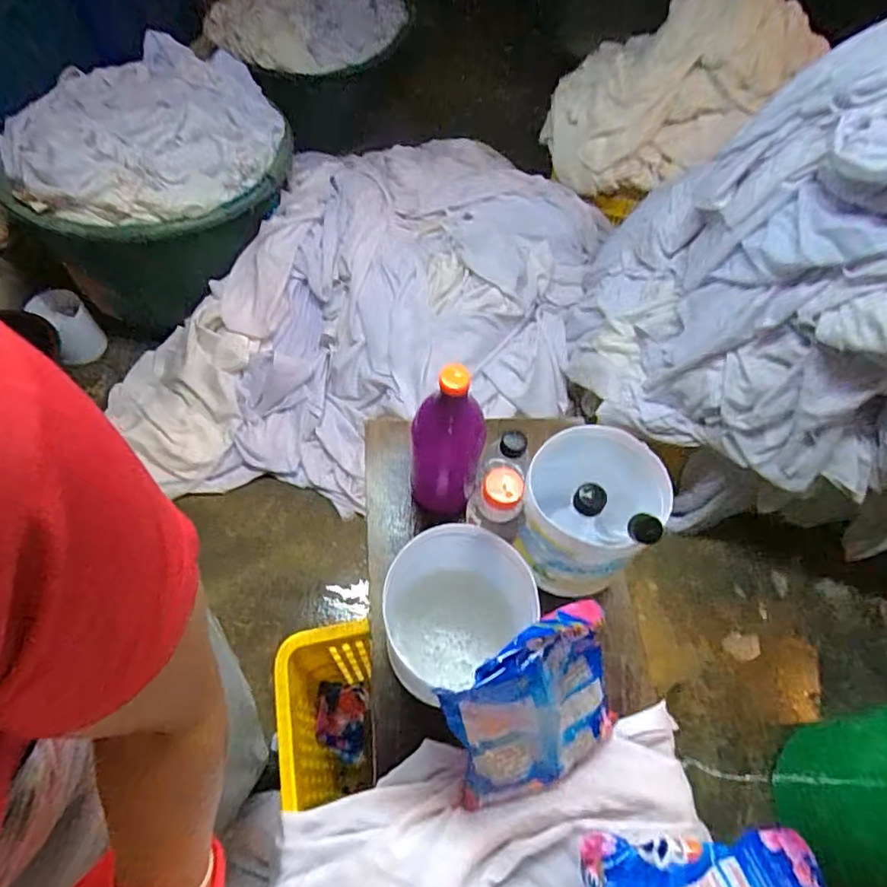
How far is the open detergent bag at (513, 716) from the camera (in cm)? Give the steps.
Endpoints: (438, 703), (603, 659)
Real size ≈ 16.4 cm
Size in the image = √((603 − 438)² + (703 − 659)²) = 171 px
Focal length ≈ 550 px
Depth = focal length × real size ÷ size in the image = 550 × 16.4 ÷ 171 = 52.7 cm
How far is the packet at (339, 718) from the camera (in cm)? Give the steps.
Endpoints: (346, 682), (346, 764)
Real size ≈ 12.1 cm
Size in the image = 764 − 682 = 82 px
Depth = focal length × real size ÷ size in the image = 550 × 12.1 ÷ 82 = 81.2 cm
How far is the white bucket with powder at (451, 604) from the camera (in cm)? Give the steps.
Endpoints: (394, 675), (520, 554)
Real size ≈ 19.1 cm
Size in the image = √((520 − 394)² + (675 − 554)²) = 175 px
Depth = focal length × real size ÷ size in the image = 550 × 19.1 ÷ 175 = 60.0 cm
